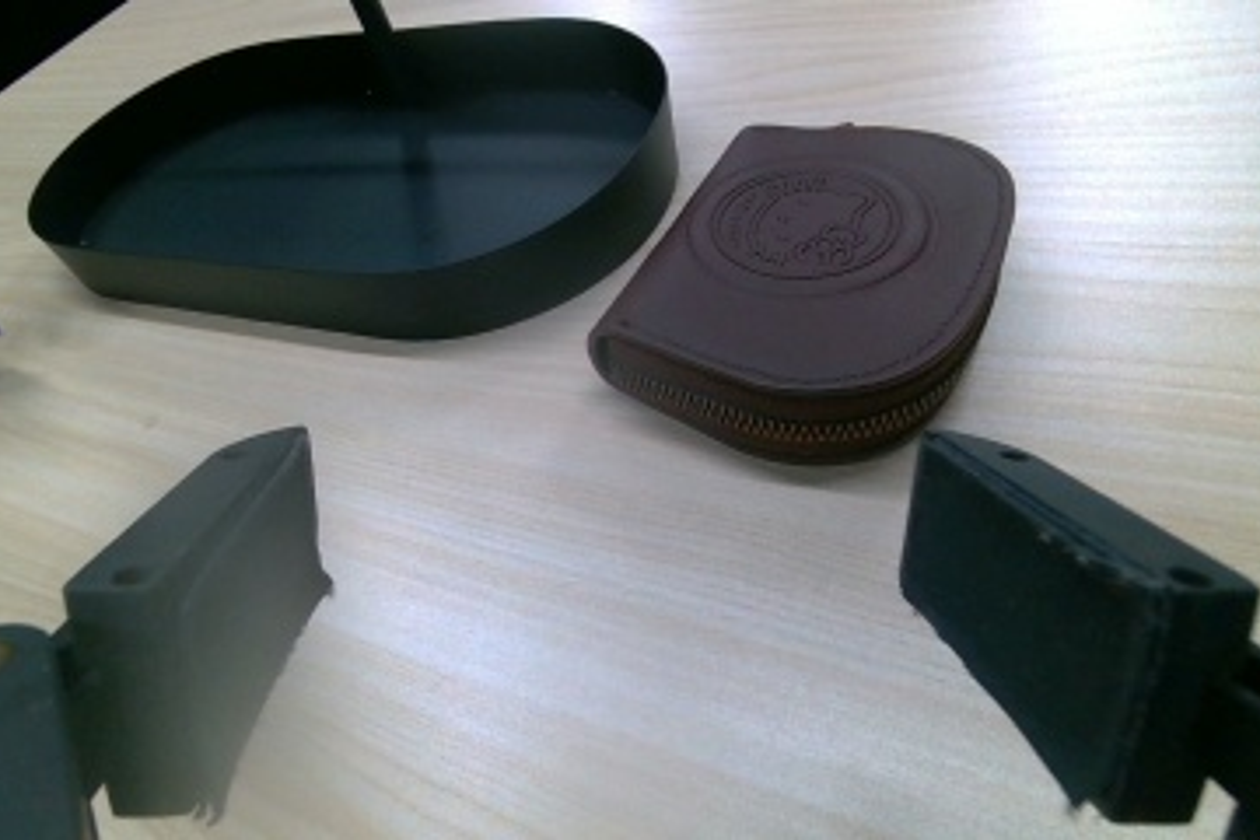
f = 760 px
- I'd like the distance from the camera to the black tray near [376, 183]. Tell me briefly.
- About 32.1 centimeters from the camera.
- teleop here, will the brown zip pouch near [785, 330] fit between the pads at 15 centimeters open? Write 1 for yes and 0 for no.
- 1
